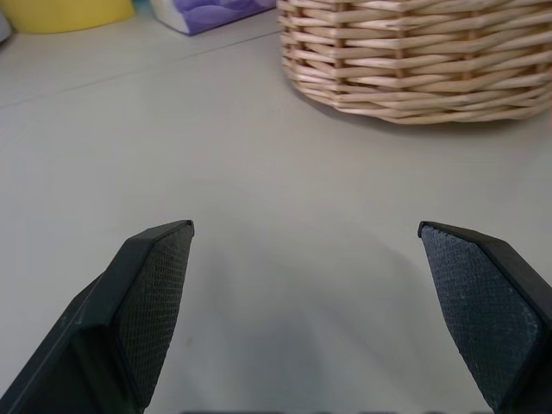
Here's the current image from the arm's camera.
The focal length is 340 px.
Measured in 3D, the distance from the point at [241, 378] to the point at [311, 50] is 17 cm.
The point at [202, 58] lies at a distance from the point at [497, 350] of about 31 cm.
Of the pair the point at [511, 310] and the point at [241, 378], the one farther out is the point at [241, 378].
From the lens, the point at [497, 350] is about 7 cm away.
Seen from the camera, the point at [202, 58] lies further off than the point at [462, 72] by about 14 cm.
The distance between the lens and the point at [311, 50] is 19 cm.
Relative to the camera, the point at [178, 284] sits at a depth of 9 cm.
